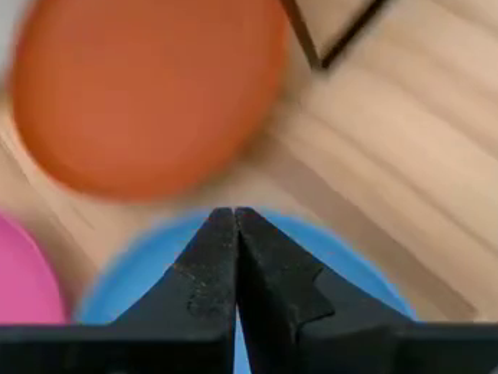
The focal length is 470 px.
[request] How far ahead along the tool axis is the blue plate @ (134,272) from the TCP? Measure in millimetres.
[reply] approx. 120 mm
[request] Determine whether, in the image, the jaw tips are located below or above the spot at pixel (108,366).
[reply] above
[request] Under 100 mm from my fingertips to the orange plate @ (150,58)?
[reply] no
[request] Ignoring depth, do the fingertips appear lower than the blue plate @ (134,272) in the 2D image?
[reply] no
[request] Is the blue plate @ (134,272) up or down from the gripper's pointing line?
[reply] down
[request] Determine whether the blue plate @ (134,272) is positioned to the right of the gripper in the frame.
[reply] no
